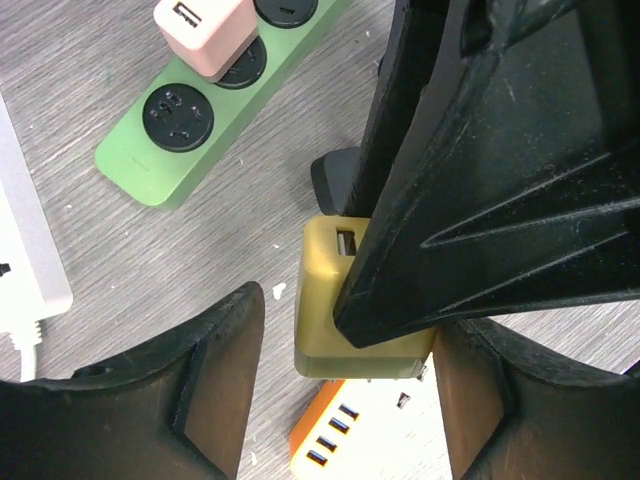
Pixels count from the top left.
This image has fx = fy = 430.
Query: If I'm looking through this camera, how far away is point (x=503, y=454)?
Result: 7.2 cm.
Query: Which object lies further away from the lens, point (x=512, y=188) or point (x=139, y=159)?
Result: Point (x=139, y=159).
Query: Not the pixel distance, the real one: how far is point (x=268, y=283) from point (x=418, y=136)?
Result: 20.3 cm.
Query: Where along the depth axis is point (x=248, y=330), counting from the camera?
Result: 12.6 cm.
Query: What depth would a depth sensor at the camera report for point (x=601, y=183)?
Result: 7.4 cm.
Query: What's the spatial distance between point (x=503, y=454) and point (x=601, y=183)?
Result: 5.1 cm.
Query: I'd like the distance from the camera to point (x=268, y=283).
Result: 26.9 cm.
